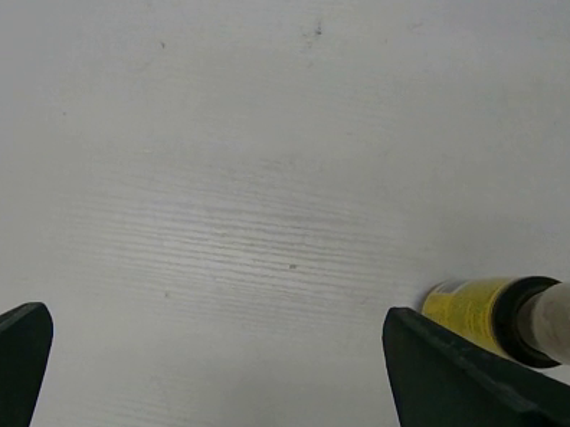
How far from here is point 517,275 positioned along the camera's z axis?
33.1 centimetres

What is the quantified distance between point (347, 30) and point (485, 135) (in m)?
0.104

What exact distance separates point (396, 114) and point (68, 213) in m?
0.203

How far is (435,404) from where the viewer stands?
11.3 cm

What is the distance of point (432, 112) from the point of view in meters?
0.347

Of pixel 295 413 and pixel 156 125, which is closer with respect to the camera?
pixel 295 413

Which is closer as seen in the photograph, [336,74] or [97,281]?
[97,281]

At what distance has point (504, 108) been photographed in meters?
0.350

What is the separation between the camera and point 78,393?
30.4cm

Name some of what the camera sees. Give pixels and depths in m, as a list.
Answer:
- bench (143, 115): 0.337 m
- small yellow-labelled bottle (539, 322): 0.196 m
- white table (216, 115): 0.339 m

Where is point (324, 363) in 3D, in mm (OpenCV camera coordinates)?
(22, 85, 316)

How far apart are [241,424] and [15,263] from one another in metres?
0.161

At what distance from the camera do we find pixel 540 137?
0.348m

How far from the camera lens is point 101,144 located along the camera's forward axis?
0.332 meters

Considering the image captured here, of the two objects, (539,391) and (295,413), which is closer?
(539,391)

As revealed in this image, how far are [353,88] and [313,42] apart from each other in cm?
3.8

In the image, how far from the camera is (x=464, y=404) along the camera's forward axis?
0.099 metres

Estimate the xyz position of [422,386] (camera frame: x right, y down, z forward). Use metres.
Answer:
(0.029, 0.037, 0.121)
